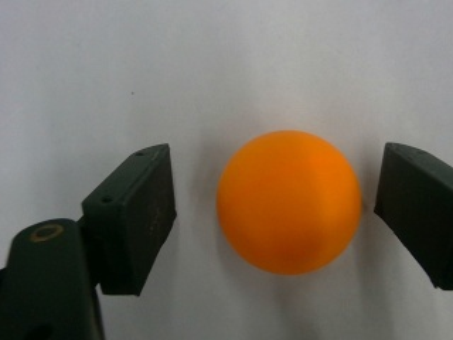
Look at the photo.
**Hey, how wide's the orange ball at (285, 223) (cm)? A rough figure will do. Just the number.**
4

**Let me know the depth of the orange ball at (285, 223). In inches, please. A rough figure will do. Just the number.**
3

